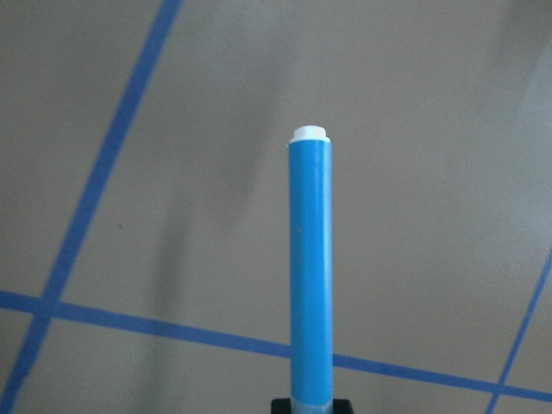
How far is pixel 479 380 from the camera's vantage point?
37.1 cm

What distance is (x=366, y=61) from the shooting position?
27.8 centimetres

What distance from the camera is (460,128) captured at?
0.317 meters

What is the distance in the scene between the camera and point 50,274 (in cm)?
22.5

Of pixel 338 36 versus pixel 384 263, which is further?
pixel 384 263

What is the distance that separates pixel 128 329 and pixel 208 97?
0.150 metres

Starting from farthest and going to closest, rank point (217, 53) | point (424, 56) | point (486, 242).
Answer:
1. point (486, 242)
2. point (424, 56)
3. point (217, 53)

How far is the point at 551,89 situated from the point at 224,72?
29.3 centimetres

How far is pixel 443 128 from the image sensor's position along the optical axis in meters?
0.311

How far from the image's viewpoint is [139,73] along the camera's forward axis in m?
0.227

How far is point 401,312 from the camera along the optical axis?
32.3 cm

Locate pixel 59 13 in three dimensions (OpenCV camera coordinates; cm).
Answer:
(-11.4, -10.1, 20.8)

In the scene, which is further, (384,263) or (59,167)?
(384,263)

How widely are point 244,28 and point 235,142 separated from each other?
7.0 cm

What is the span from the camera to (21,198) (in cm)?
21.5

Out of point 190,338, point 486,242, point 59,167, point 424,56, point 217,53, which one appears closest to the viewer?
point 59,167

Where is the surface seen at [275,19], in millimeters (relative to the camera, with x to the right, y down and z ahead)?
(0, -117, 250)

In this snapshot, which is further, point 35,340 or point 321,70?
point 321,70

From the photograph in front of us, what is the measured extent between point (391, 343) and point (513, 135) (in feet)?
0.671

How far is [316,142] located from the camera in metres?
0.133

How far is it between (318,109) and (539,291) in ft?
0.959

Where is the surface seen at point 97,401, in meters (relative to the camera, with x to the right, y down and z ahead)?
(-0.110, 0.121, 0.246)

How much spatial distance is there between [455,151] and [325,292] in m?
0.235
